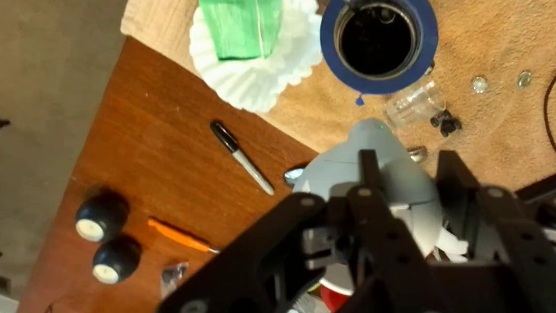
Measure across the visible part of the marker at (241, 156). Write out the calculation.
Real size: about 13.7 cm
Opposite edges: (212, 121), (273, 194)
Size in pixels = sqrt((273 - 212)^2 + (194 - 121)^2) = 95 px
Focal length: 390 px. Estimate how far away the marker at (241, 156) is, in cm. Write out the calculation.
Distance = focal length * real size / size in pixels = 390 * 13.7 / 95 = 56.2 cm
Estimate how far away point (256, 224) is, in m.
0.108
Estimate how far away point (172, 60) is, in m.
0.487
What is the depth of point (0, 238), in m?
1.747
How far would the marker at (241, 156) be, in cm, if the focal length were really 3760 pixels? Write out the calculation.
Distance = focal length * real size / size in pixels = 3760 * 13.7 / 95 = 542.2 cm
